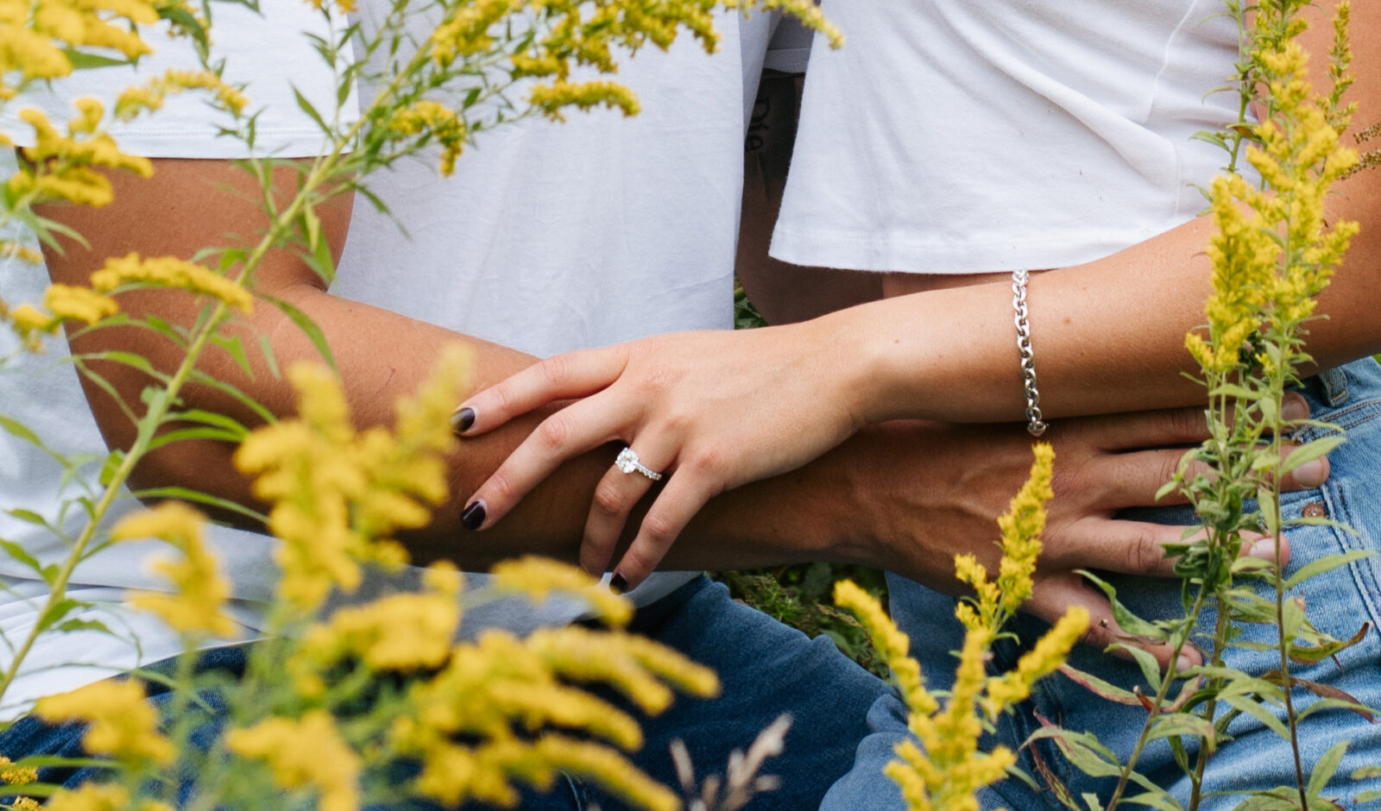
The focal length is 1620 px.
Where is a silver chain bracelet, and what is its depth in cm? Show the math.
Position in the image: (1026, 354)
Endpoints: (1017, 271), (1036, 435)
Size in the image = sqrt((1036 - 1017)^2 + (435 - 271)^2) = 165 px
True size: about 6.3 cm
Depth = focal length * true size / size in the image = 1620 * 6.3 / 165 = 61.9 cm
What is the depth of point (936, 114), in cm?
68.6
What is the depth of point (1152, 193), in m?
0.66
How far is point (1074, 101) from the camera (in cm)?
65.6
